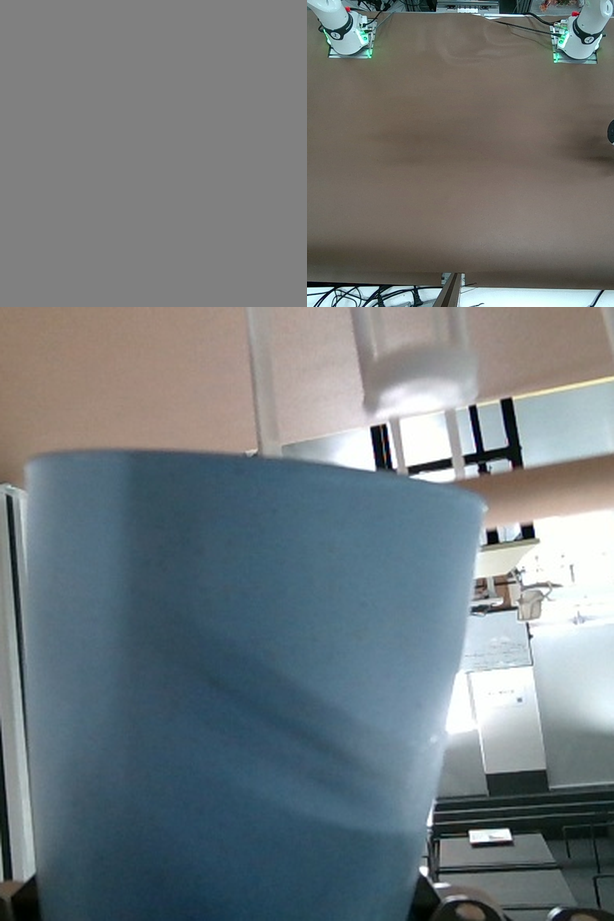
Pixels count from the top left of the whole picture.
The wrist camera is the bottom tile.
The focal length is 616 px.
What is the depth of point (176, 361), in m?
0.397
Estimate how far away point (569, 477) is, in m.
0.140
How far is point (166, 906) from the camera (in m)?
0.106
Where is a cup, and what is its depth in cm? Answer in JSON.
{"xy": [244, 711], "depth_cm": 10.0}
